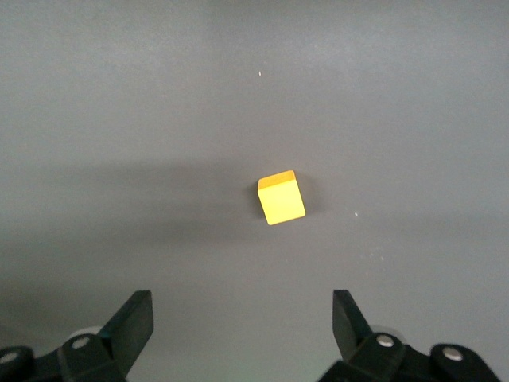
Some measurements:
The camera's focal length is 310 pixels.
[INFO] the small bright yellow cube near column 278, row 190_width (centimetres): 4.9
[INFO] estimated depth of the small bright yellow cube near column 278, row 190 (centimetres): 38.2
